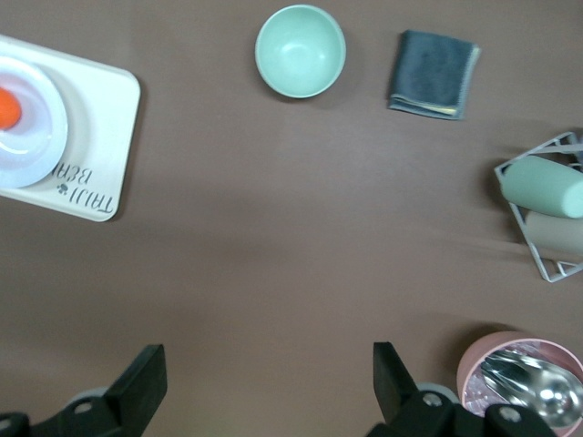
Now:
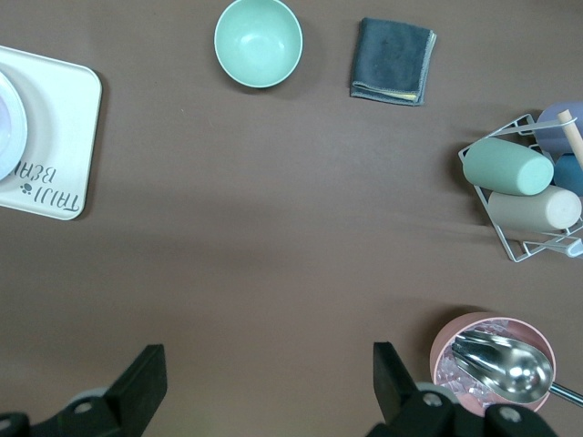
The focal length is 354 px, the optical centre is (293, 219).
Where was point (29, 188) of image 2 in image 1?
[65, 188]
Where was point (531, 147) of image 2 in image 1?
[572, 166]
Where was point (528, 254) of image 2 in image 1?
[563, 274]
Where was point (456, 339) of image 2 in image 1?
[486, 357]
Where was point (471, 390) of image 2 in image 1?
hidden
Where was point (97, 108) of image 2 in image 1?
[135, 112]
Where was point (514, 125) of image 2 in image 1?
[555, 143]
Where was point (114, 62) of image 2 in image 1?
[153, 67]
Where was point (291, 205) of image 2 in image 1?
[323, 215]
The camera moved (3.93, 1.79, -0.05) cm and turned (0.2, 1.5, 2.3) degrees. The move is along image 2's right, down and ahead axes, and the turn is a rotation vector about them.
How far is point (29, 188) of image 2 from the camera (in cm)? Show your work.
Same point in image 1: (65, 188)
Lens distortion: small
With the camera's turn undone = (65, 188) rotated by (-0.2, -1.5, -2.3) degrees = (51, 198)
Disparity in x = 51 - 29 = 22 px
Pixels from centre = 51 - 293 = -242 px
Depth = (focal length * move right - pixels from centre * move ahead) / disparity = (354 * 3.93 - (-242) * (-0.05)) / 22 = (1391.22 - 12.1) / 22 = 1379.12 / 22 = 62.7 cm
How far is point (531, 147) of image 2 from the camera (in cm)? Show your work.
Same point in image 1: (572, 166)
Lens distortion: small
With the camera's turn undone = (572, 166) rotated by (-0.2, -1.5, -2.3) degrees = (555, 158)
Disparity in x = 555 - 531 = 24 px
Pixels from centre = 555 - 293 = 262 px
Depth = (focal length * move right - pixels from centre * move ahead) / disparity = (354 * 3.93 - 262 * (-0.05)) / 24 = (1391.22 - (-13.1)) / 24 = 1404.32 / 24 = 58.5 cm
